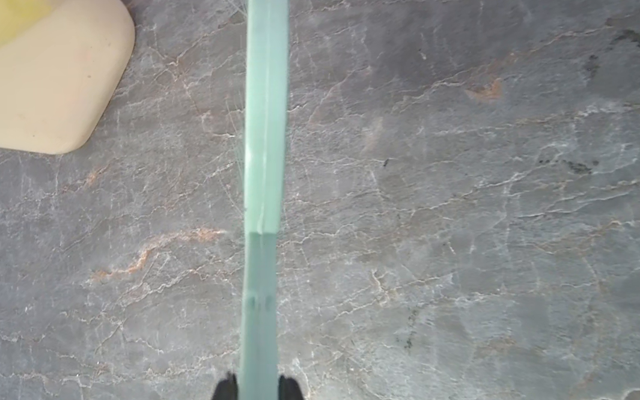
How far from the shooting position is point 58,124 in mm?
368

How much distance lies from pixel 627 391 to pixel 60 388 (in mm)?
469

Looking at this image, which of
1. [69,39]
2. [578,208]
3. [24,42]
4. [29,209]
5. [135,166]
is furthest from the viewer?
[29,209]

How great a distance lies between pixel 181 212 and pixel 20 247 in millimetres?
255

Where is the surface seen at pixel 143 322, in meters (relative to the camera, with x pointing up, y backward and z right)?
(-0.108, -0.368, -0.169)

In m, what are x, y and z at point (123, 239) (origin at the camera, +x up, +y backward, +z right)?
(-0.038, -0.385, -0.199)

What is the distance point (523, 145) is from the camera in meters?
0.273

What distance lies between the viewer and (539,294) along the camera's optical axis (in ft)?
0.871

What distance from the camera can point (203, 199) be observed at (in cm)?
35.4

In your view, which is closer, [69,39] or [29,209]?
[69,39]

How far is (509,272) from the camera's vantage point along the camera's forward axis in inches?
10.66

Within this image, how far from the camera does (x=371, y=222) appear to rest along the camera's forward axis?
0.302 m

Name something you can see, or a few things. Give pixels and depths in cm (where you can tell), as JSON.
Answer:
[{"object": "table", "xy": [545, 263], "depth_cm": 26.5}, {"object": "brush", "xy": [267, 107]}, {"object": "bin", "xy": [44, 75], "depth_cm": 32.4}]

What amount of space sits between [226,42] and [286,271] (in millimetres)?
200

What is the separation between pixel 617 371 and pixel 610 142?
0.117 m

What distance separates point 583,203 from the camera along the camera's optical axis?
261 mm

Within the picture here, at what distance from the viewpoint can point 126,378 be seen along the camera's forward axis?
1.214 ft

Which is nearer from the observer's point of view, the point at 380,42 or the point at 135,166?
the point at 380,42
